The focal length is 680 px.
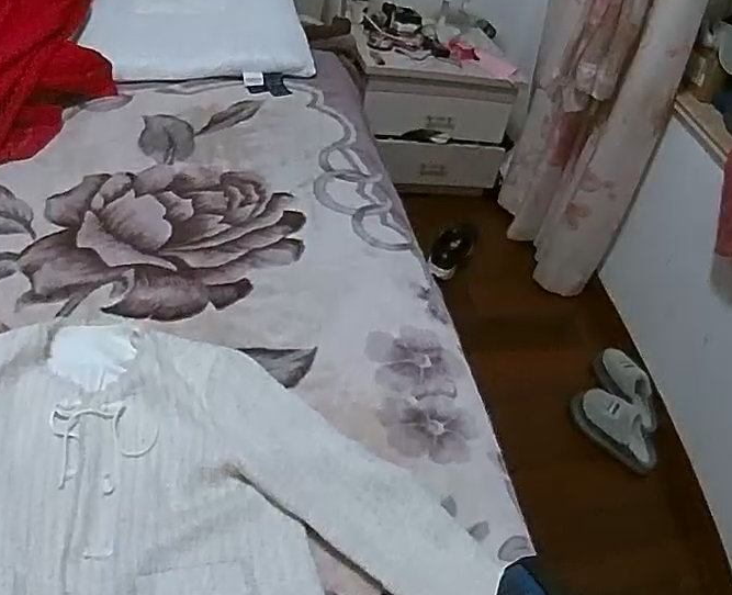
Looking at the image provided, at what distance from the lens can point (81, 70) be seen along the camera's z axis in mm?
1285

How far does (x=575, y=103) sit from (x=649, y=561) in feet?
3.464

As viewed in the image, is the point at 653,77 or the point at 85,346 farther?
the point at 653,77

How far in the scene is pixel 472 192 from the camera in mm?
2076

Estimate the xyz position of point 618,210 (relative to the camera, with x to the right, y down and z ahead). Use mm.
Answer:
(667, -235, 1680)

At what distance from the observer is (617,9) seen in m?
1.368

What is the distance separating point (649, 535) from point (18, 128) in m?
1.617

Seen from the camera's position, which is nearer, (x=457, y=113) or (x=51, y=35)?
(x=51, y=35)

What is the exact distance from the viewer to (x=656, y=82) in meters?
1.435

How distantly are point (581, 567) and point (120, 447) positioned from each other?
1014 millimetres

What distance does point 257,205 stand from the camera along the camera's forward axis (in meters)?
1.197

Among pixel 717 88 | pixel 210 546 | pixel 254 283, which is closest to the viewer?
pixel 210 546

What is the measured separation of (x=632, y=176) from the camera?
1610 mm

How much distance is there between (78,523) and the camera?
68.8 cm

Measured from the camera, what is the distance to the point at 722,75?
1.439 meters

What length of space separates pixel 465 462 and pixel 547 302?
105.4 centimetres

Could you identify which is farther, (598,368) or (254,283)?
(598,368)

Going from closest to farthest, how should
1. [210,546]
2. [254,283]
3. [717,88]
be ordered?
[210,546], [254,283], [717,88]

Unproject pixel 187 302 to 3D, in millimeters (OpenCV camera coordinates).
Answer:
(-268, 6, 996)

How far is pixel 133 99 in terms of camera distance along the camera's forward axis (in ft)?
4.475

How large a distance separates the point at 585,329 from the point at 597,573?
2.319 ft

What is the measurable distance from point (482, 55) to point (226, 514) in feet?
5.121

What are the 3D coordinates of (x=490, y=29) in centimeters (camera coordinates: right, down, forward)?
(42.7, -85.2, 202.9)
